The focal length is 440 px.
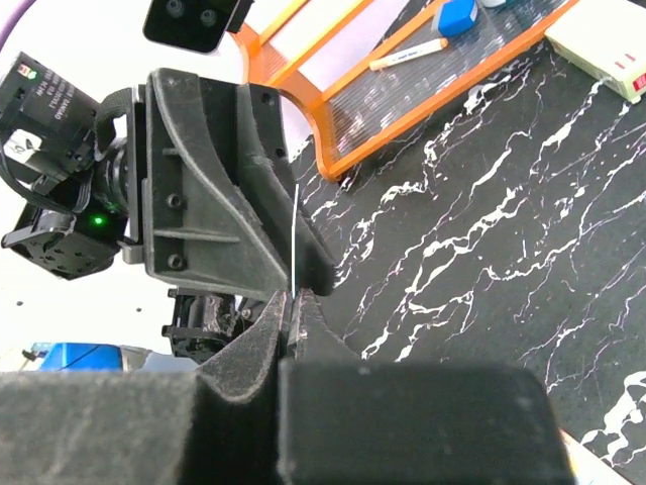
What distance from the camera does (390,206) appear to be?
1.759ft

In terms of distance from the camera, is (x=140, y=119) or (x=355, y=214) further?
(x=355, y=214)

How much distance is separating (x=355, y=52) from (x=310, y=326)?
65.3 cm

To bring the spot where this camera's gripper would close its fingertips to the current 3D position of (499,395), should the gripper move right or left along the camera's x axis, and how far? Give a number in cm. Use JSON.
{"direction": "right", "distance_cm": 2.3}

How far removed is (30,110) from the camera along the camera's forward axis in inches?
8.94

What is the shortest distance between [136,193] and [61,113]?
7.7 cm

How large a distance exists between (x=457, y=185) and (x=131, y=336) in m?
0.39

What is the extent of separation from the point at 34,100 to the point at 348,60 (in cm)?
52.9

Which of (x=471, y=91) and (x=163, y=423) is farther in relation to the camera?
(x=471, y=91)

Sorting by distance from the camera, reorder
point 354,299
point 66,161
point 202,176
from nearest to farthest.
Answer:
1. point 202,176
2. point 66,161
3. point 354,299

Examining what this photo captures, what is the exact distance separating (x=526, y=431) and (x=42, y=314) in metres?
0.51

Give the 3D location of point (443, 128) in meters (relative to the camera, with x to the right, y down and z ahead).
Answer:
(0.144, -0.136, 0.527)

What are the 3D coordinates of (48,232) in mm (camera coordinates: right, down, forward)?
(-187, -7, 293)

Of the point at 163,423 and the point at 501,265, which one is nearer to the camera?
the point at 163,423

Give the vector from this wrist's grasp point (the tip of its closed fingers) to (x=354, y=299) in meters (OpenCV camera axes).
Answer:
(0.047, 0.048, 0.365)

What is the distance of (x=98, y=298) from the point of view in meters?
0.45

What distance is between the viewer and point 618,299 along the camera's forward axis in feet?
1.08

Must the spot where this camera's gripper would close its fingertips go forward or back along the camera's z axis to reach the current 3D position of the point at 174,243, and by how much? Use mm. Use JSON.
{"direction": "forward", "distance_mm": 56}

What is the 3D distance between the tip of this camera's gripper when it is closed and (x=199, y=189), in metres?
0.08

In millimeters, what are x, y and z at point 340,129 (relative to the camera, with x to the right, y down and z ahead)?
(26, -169, 661)

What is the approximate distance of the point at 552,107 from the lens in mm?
436

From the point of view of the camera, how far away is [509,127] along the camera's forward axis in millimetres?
462

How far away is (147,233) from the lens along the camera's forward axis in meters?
0.21

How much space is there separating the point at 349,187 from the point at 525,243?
0.26 metres

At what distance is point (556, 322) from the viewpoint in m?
0.35

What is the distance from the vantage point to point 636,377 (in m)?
0.30

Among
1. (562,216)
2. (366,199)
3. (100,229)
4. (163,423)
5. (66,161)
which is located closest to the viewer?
(163,423)
